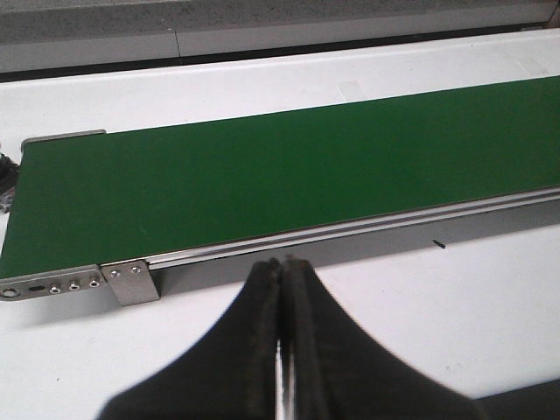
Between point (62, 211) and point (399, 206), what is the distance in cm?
28.9

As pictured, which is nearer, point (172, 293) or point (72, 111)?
point (172, 293)

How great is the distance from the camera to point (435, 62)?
0.634m

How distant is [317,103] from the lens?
570 millimetres

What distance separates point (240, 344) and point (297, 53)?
611 millimetres

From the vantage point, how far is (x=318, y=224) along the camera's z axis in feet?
1.192

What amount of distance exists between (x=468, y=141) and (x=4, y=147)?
513 mm

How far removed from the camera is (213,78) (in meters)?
0.596

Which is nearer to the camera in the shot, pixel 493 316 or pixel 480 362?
pixel 480 362

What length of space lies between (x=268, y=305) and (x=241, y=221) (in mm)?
272

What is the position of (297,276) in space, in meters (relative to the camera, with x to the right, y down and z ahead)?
(0.004, 0.021, 0.105)

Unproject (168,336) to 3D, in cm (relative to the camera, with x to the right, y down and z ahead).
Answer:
(-9.6, 12.5, 37.0)

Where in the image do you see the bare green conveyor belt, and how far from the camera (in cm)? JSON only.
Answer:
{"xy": [262, 175], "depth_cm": 39.8}

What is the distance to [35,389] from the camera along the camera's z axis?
1.117 ft

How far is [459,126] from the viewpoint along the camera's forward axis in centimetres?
44.4

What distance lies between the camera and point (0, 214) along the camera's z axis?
0.447m

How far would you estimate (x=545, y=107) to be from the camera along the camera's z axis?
1.525ft

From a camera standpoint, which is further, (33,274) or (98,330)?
(98,330)
